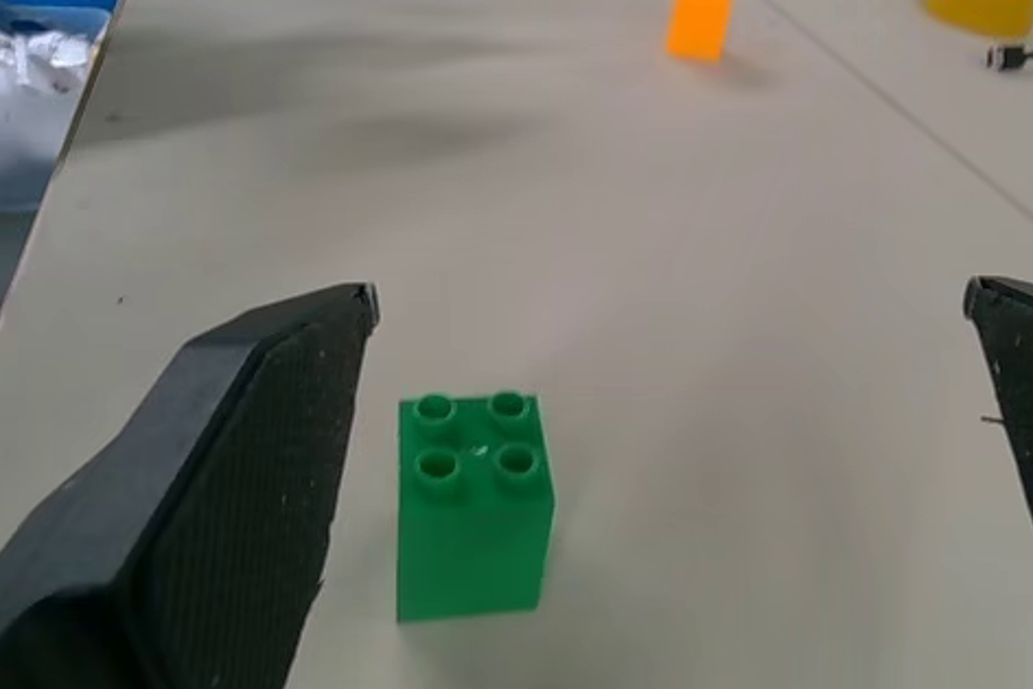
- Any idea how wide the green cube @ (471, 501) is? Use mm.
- Roughly 31 millimetres
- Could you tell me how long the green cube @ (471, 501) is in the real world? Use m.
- Roughly 0.047 metres
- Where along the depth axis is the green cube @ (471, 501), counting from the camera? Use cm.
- Roughly 17.1 centimetres
